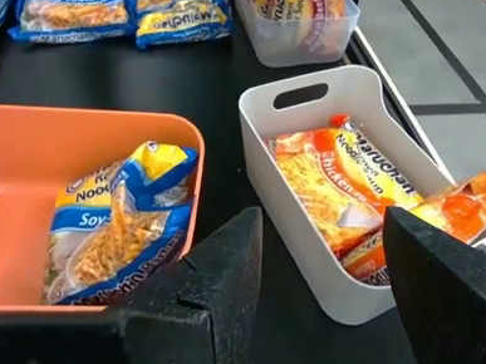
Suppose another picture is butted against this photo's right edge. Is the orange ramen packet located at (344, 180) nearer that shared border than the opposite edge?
Yes
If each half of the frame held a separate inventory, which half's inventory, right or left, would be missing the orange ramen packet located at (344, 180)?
Left
